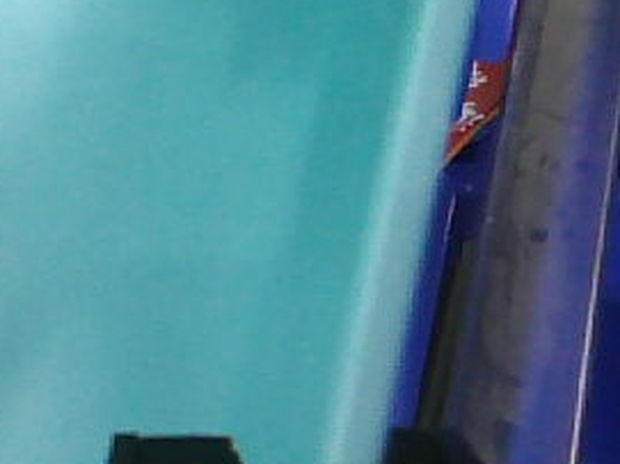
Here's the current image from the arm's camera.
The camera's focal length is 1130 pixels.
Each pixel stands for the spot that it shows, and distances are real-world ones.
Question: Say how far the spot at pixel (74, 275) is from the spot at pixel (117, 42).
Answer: approx. 4.6 centimetres

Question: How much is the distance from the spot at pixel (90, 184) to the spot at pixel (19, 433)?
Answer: approx. 4.8 centimetres

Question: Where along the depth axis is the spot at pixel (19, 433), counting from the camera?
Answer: approx. 21.0 centimetres

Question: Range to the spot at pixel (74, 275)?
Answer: approx. 21.2 centimetres

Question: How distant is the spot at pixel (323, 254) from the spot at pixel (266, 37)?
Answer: approx. 4.4 centimetres

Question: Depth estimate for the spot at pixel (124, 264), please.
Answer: approx. 21.2 centimetres

